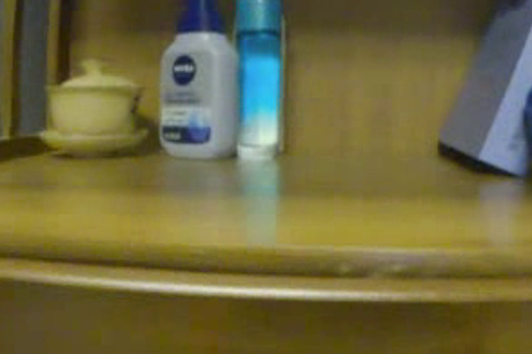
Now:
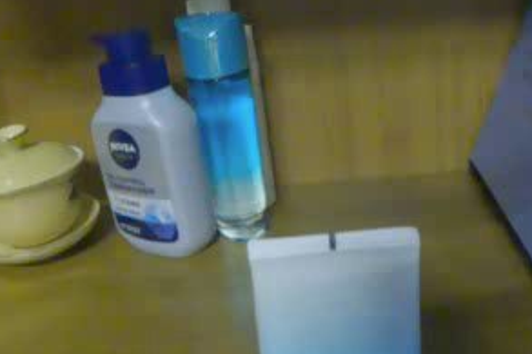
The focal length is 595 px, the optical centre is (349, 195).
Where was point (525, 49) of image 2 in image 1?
[480, 51]
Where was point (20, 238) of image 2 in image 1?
[85, 128]
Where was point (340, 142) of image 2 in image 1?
[338, 117]
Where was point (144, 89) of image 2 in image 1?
[207, 29]
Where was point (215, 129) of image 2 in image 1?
[249, 75]
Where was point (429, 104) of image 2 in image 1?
[408, 93]
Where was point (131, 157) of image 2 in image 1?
[188, 75]
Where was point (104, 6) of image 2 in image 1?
out of view
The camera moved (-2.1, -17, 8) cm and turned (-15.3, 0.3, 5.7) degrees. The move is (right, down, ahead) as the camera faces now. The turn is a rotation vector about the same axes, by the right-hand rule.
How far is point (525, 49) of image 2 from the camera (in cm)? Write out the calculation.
Match in image 1: (480, 51)
Lens distortion: too large to triangulate
Depth ≈ 34.7 cm
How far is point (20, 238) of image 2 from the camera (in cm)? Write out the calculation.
Match in image 1: (85, 128)
Lens distortion: too large to triangulate
Depth ≈ 30.2 cm
